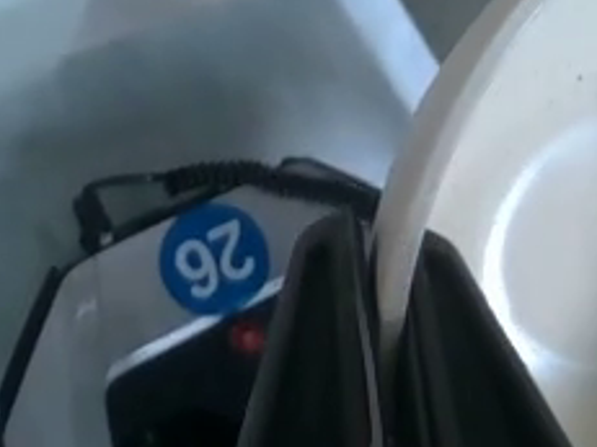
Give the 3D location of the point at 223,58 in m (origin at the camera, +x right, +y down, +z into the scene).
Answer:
(-0.078, -0.173, 0.904)

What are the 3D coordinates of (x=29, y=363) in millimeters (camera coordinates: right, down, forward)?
(-196, 102, 611)

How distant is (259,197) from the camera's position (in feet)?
2.245

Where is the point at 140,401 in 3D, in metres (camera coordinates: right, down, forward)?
(-0.122, 0.139, 0.650)

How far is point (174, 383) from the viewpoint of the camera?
2.166 ft

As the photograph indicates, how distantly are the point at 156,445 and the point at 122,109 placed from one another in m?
0.360

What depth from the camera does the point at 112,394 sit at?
2.095 feet

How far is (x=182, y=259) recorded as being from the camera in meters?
0.655

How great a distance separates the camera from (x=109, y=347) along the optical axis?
63.6 centimetres

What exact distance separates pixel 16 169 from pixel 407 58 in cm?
45.7

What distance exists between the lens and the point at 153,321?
0.648 metres

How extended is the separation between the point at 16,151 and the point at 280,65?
0.958ft

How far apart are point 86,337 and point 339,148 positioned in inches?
16.97

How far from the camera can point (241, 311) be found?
0.677 meters

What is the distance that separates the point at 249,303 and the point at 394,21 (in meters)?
0.452

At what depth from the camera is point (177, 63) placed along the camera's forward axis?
882mm

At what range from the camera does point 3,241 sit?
0.815m

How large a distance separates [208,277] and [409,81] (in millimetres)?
445
